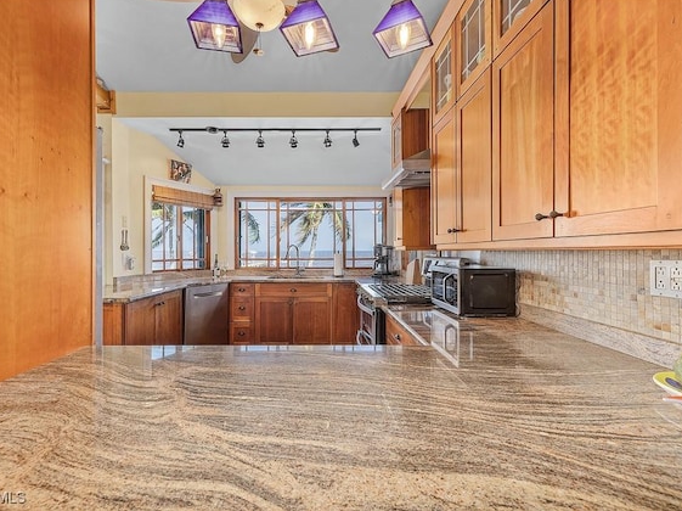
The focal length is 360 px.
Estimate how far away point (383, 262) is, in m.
4.277
